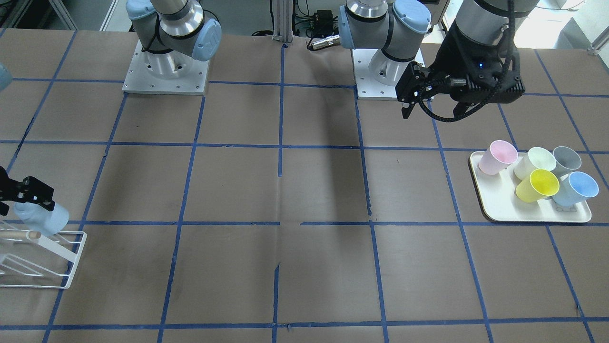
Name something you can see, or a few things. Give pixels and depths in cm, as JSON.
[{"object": "pink plastic cup", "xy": [500, 154], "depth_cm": 94.0}, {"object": "grey plastic cup", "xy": [567, 161], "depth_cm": 92.5}, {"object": "blue plastic cup on tray", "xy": [574, 190], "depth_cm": 86.1}, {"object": "yellow plastic cup", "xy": [541, 183], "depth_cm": 89.1}, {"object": "cream plastic tray", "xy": [498, 200], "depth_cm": 91.0}, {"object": "pale green plastic cup", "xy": [539, 158], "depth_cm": 92.3}]
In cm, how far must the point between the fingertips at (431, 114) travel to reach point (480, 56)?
16.1
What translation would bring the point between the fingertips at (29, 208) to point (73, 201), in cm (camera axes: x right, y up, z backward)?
-2.6, 0.1, -16.8
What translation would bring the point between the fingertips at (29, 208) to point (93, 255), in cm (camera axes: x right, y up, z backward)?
6.6, -12.3, -10.5
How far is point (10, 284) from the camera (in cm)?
74.5
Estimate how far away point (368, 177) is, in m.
0.936
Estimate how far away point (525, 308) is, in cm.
77.2
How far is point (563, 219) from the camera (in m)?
0.896
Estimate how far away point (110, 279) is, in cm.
76.8
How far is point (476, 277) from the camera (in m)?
0.806
